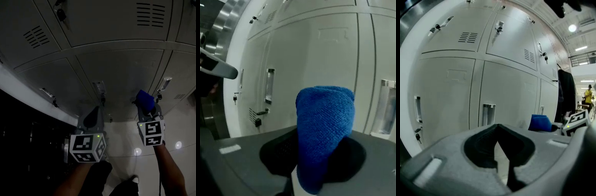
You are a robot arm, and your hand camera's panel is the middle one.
Work out which of the spot at pixel column 347, row 57 and the cloth seen at column 323, row 132 is closer to the camera.
the cloth seen at column 323, row 132
What's the z-distance of the spot at pixel column 355, row 26 from the camera? [inches] No need to be exact.
3 in
does the spot at pixel column 274, row 78 sit further than 4.6 in away from the lens
Reply YES or NO.
YES
Is the spot at pixel column 323, row 110 more in the foreground than the spot at pixel column 309, row 30? Reply YES or NO.
YES
In this picture, how far from the camera is the spot at pixel column 371, row 37? [inches] No need to be exact.
3 in
Is the spot at pixel column 302, row 100 in excess of 1.6 in from the lens? Reply YES or NO.
YES
need distance the spot at pixel column 309, row 30 to the cloth seen at column 323, row 132
[inches] No need to be exact.
8 in
